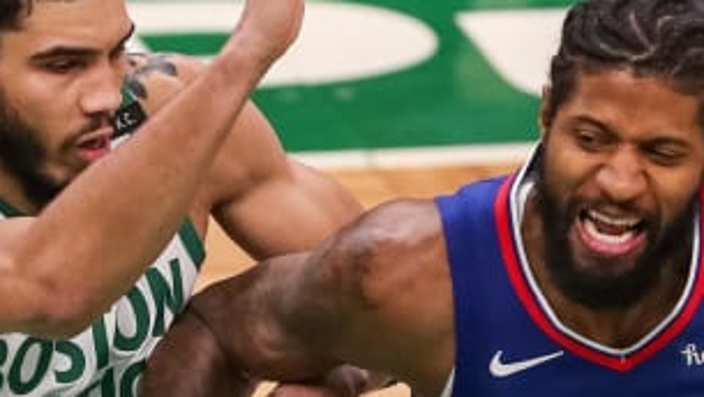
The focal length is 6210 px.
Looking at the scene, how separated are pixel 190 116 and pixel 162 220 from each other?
16 cm

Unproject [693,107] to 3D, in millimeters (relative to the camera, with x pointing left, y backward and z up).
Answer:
(-502, -9130, 134)

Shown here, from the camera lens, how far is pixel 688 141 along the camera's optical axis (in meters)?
9.16

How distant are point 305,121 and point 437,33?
4.54 ft

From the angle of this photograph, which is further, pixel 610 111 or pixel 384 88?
pixel 384 88

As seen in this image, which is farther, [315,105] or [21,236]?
[315,105]

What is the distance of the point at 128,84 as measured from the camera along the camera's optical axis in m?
10.0

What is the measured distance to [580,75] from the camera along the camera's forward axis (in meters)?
9.19

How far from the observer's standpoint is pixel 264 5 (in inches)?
340

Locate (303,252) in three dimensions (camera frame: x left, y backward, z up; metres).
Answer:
(0.08, -9.94, -0.09)

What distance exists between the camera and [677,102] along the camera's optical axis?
9.10m

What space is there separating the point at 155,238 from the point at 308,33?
10.5 meters

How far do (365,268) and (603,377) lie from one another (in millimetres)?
411

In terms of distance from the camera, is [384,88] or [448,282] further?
[384,88]

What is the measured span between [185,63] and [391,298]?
0.98 meters

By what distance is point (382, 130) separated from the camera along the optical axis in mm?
17677

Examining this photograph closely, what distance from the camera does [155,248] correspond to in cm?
872

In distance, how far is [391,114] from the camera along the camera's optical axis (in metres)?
17.9

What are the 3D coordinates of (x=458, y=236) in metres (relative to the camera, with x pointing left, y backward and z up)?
(-0.16, -9.63, -0.06)

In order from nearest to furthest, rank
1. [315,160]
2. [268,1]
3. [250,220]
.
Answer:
[268,1], [250,220], [315,160]

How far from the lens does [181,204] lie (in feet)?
28.3

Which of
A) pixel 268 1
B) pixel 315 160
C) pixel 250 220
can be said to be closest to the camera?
pixel 268 1

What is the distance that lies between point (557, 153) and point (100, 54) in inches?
27.4
